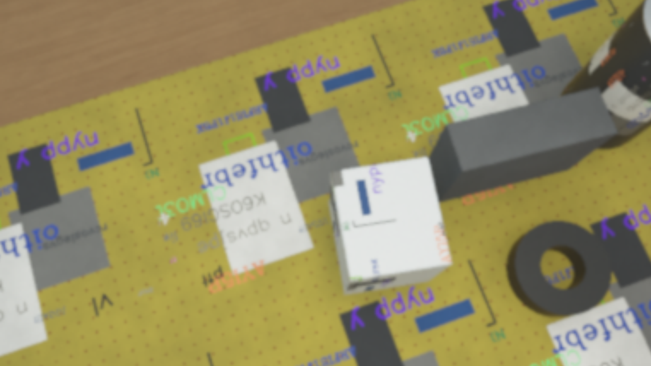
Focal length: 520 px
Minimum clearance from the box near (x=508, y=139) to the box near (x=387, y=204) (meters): 0.019 m
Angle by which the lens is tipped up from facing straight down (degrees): 19°
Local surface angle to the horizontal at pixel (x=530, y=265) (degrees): 0°
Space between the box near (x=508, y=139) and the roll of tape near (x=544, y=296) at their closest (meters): 0.038 m
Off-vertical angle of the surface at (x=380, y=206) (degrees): 90°
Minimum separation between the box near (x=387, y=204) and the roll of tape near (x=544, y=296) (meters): 0.059 m
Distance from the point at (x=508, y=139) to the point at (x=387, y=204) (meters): 0.093 m
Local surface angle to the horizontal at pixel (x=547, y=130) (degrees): 0°
